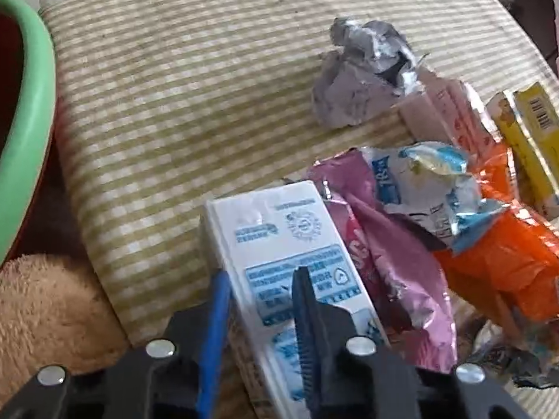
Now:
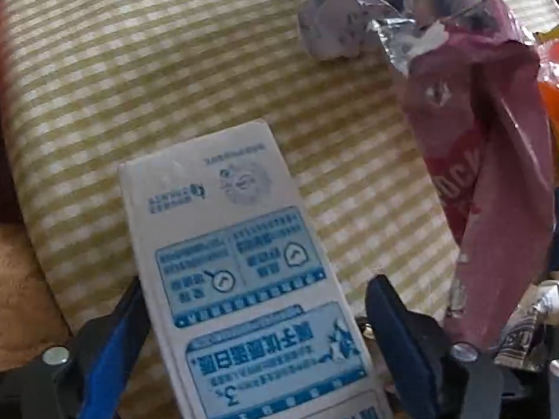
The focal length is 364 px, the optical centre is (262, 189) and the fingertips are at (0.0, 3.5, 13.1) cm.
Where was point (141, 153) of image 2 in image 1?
[191, 203]
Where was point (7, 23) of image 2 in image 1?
[63, 79]
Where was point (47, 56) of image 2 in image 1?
[105, 115]
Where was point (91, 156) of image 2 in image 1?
[147, 204]
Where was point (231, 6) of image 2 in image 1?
[257, 79]
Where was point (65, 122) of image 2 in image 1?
[124, 173]
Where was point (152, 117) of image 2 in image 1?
[197, 174]
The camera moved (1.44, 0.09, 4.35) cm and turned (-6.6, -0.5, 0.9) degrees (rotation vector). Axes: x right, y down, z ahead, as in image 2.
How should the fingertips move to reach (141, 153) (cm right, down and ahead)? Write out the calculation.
Same point in image 1: (191, 203)
Lens distortion: small
With the camera's turn undone = (191, 203) rotated by (6.6, 0.5, -0.9) degrees = (194, 162)
Shift in x = 194 - 141 = 53 px
Pixels from centre = 194 - 262 = -68 px
Depth = (focal length * move right - pixels from centre * move ahead) / shift = (364 * 1.44 - (-68) * 4.35) / 53 = (524.16 - (-295.8)) / 53 = 819.96 / 53 = 15.5 cm
Right of the camera: about -5.4 cm
Down from the camera: about -1.6 cm
Offset = (right, down, depth) - fingertips = (-5.4, -1.6, 15.5) - (0.0, 3.5, 13.1) = (-5.4, -5.1, 2.4) cm
Between the fingers? no
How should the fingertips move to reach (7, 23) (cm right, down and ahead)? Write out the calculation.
Same point in image 1: (63, 79)
Lens distortion: too large to triangulate
Depth: about 14.9 cm
Right of the camera: about -14.2 cm
Down from the camera: about -9.3 cm
Offset = (right, down, depth) - fingertips = (-14.2, -9.3, 14.9) - (0.0, 3.5, 13.1) = (-14.2, -12.8, 1.8) cm
Between the fingers? no
